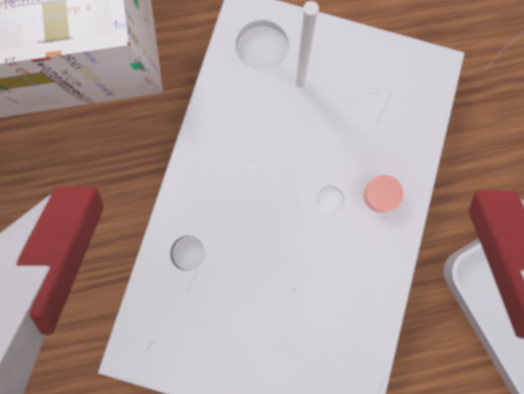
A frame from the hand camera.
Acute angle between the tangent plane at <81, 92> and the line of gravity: 0 deg
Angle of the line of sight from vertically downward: 6 deg
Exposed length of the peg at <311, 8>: 3 inches
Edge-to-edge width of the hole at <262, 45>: 1 inch
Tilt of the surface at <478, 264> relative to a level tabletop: 0 deg
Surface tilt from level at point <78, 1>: 0 deg
